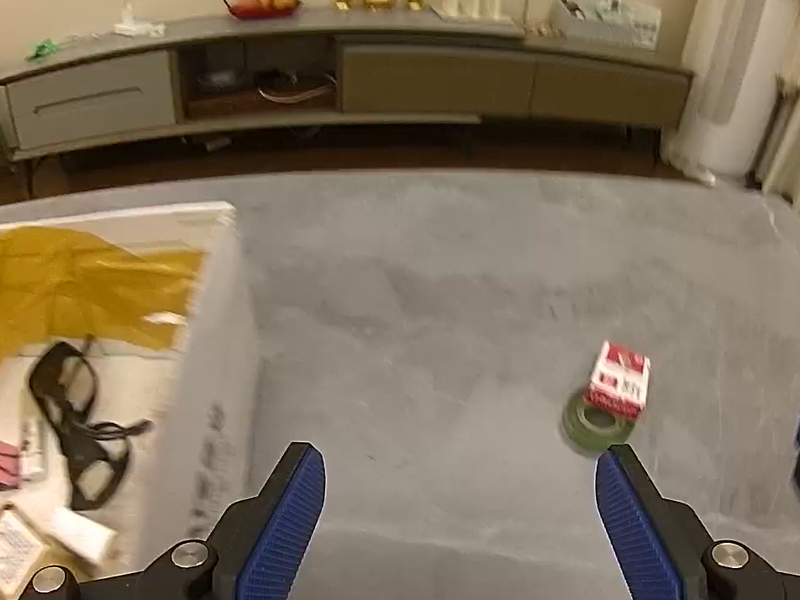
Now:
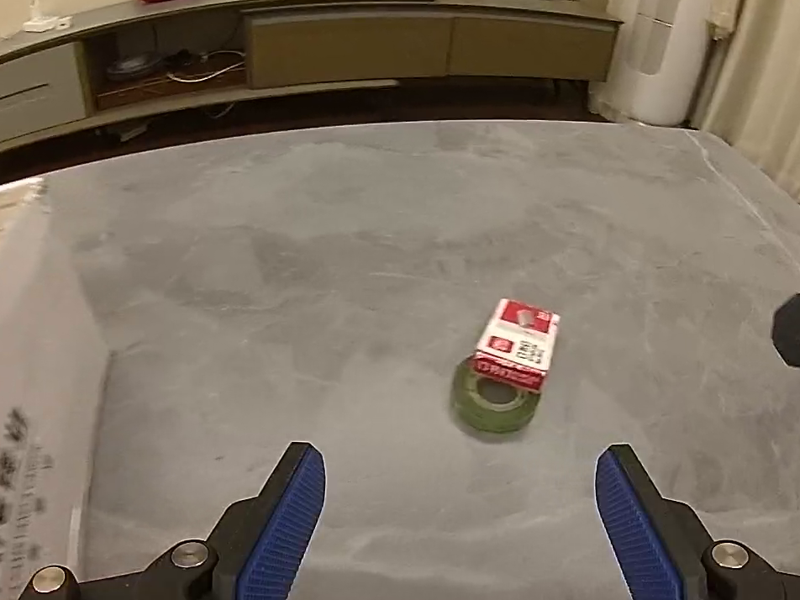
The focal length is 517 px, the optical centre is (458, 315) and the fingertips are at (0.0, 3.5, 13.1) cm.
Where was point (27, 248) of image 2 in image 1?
[226, 266]
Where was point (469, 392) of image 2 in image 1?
[579, 417]
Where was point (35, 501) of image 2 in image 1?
[222, 482]
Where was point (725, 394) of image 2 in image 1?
[777, 435]
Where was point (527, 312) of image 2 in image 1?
[625, 354]
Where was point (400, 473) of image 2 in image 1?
[523, 478]
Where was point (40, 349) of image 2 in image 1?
[234, 354]
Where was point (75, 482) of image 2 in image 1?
[240, 470]
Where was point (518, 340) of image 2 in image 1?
[620, 378]
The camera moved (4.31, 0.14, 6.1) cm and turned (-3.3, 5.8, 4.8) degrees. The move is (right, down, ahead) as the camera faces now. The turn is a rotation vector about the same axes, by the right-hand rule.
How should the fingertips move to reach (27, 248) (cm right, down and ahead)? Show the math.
Match in image 1: (226, 266)
Lens distortion: too large to triangulate
Depth by eye ≈ 15.5 cm
Right of the camera ≈ -17.6 cm
Down from the camera ≈ -2.8 cm
From the fingertips = (right, down, depth) - fingertips = (-17.6, -2.8, 15.5) - (0.0, 3.5, 13.1) = (-17.6, -6.3, 2.4) cm
Is that point where the fingertips would close? no
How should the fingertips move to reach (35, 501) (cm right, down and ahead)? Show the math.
Match in image 1: (222, 482)
Lens distortion: too large to triangulate
Depth by eye ≈ 13.8 cm
Right of the camera ≈ -16.2 cm
Down from the camera ≈ 7.1 cm
From the fingertips = (right, down, depth) - fingertips = (-16.2, 7.1, 13.8) - (0.0, 3.5, 13.1) = (-16.2, 3.6, 0.7) cm
Is that point where the fingertips would close? no
